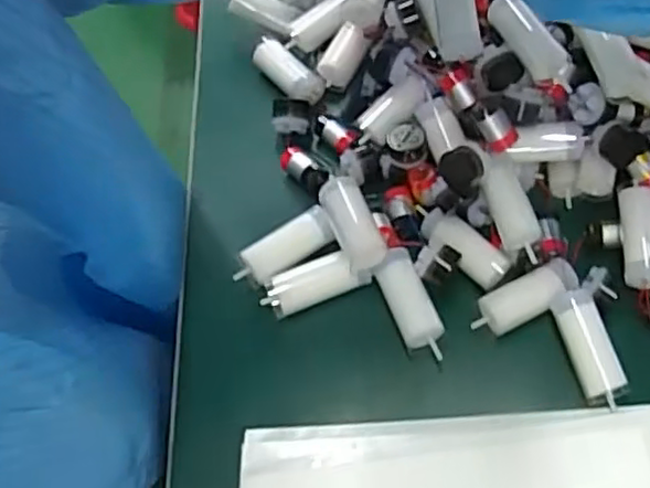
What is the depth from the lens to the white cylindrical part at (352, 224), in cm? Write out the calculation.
Opposite edges: (331, 176), (374, 269)
True size across the line of sight ≈ 5.2 cm
Apparent size = √((374 - 331)² + (269 - 176)²) = 102 px
Focal length ≈ 720 px
Distance = focal length · true size / apparent size = 720 · 5.2 / 102 = 36.7 cm
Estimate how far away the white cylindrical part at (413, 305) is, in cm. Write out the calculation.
Opposite edges: (389, 249), (439, 362)
True size across the line of sight ≈ 6.1 cm
Apparent size = √((439 - 389)² + (362 - 249)²) = 124 px
Distance = focal length · true size / apparent size = 720 · 6.1 / 124 = 35.4 cm
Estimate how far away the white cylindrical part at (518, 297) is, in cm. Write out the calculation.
Opposite edges: (471, 327), (575, 272)
True size across the line of sight ≈ 5.8 cm
Apparent size = √((575 - 471)² + (327 - 272)²) = 118 px
Distance = focal length · true size / apparent size = 720 · 5.8 / 118 = 35.4 cm
